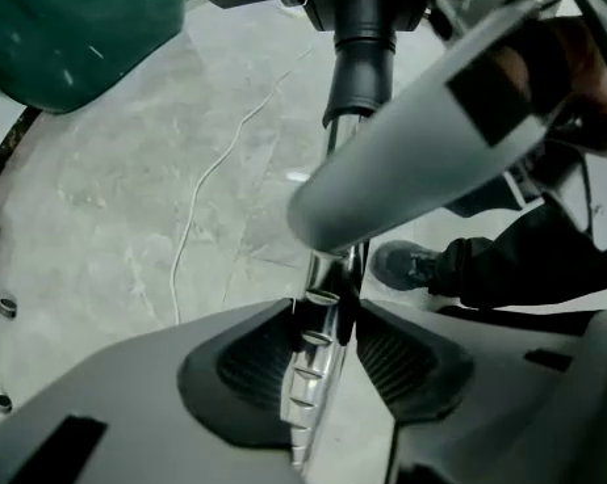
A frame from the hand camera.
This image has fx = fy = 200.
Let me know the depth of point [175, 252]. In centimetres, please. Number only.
39.2
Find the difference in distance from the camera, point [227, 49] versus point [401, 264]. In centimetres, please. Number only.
18.8
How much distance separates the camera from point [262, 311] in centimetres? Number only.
8.9
